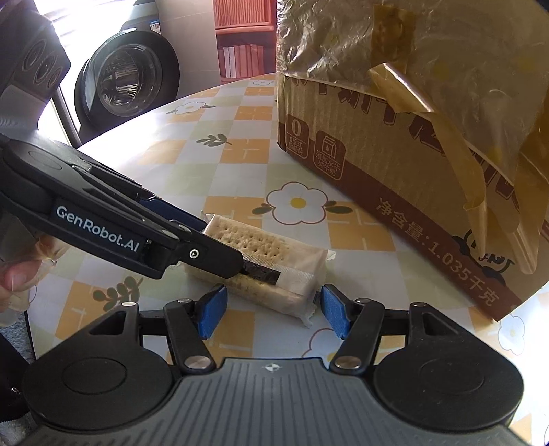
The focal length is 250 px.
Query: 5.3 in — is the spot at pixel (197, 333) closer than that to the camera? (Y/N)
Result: Y
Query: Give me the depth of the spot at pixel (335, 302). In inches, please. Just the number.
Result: 4.2
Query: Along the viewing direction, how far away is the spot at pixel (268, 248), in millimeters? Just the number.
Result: 152
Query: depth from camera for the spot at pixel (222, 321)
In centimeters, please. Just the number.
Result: 15.7
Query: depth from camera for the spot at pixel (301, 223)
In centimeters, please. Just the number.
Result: 21.3
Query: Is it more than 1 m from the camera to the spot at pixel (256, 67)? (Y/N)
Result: N
